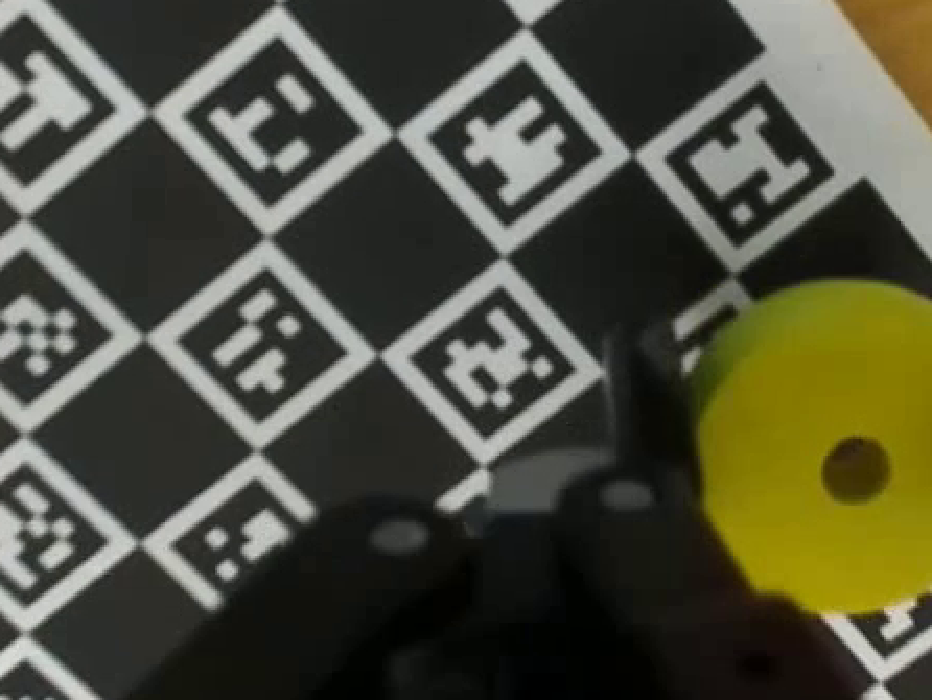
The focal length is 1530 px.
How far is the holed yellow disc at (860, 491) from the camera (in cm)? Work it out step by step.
Real span ≈ 3.6 cm
Opposite edges: (834, 282), (875, 608)
Span in the image = √((875 - 834)² + (608 - 282)²) = 329 px
Depth = focal length · real span / span in the image = 1530 · 3.6 / 329 = 16.7 cm
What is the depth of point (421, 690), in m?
0.113
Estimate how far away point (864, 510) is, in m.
0.164
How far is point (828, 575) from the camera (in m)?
0.166
